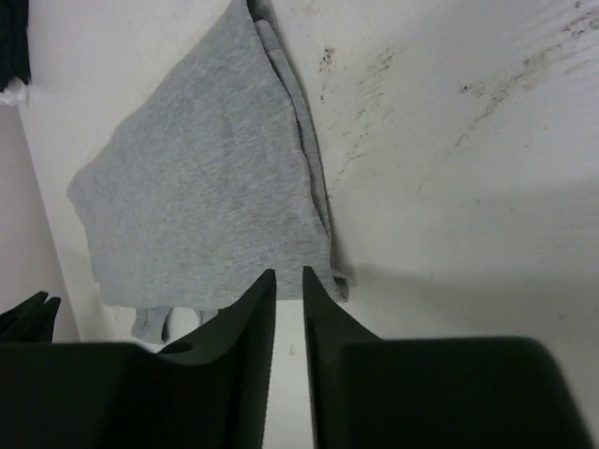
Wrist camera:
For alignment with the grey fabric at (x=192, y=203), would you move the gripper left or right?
Left, as far as I can tell.
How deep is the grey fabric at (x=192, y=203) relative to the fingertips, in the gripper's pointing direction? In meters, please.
About 0.121 meters, forward only.
